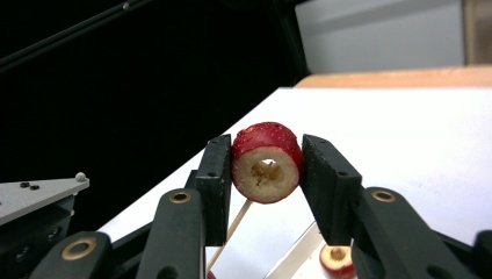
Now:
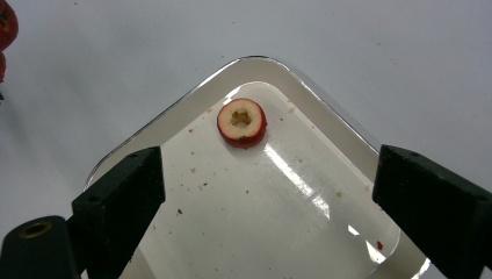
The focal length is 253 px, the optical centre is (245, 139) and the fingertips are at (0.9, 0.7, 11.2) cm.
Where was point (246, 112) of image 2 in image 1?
[339, 250]
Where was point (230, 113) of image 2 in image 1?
[328, 252]
